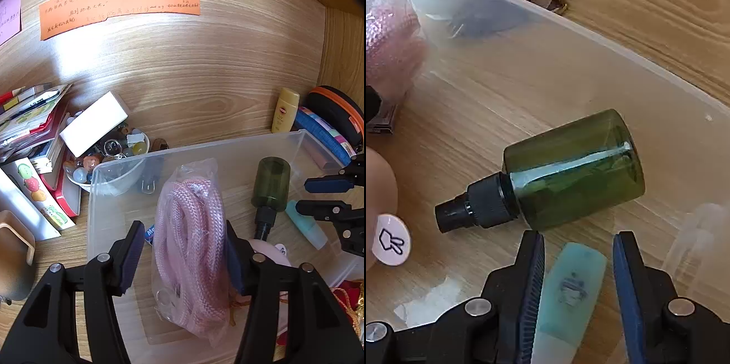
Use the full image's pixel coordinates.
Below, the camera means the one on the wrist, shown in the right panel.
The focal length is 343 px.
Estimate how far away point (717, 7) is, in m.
0.21
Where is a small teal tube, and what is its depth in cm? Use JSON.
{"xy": [570, 301], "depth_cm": 13.2}
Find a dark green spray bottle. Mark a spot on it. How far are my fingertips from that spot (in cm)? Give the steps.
Where the fingertips would meet: pixel (580, 254), depth: about 12.9 cm
Dark green spray bottle: pixel (576, 174), depth: about 13.9 cm
Forward = object depth - fingertip depth = 13.9 - 12.9 = 1.0 cm
Right of the fingertips: about -0.2 cm
Down from the fingertips: about -3.1 cm
Straight-line distance = sqrt(forward^2 + right^2 + down^2) = sqrt(1.0^2 + (-0.2)^2 + (-3.1)^2) = 3.3 cm
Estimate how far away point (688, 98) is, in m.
0.13
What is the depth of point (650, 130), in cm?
15.8
